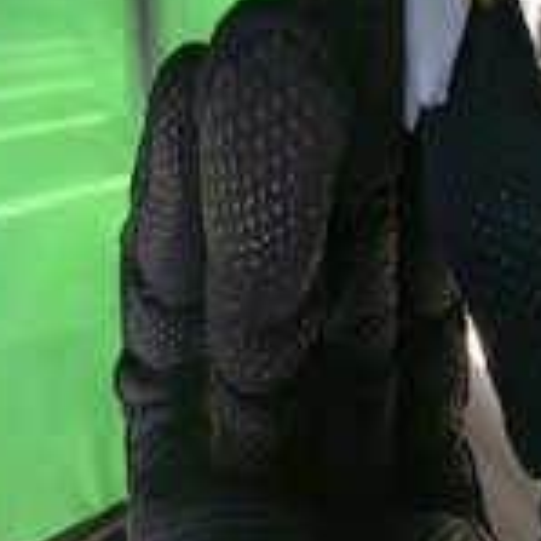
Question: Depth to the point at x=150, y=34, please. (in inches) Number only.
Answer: 42

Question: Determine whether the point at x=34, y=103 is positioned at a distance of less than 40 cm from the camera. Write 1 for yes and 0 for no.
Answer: 0

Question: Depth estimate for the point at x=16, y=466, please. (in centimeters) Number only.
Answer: 109

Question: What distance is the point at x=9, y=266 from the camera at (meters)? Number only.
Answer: 1.02

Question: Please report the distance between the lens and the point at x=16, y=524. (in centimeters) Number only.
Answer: 111

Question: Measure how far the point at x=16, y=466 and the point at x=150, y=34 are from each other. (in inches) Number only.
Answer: 28

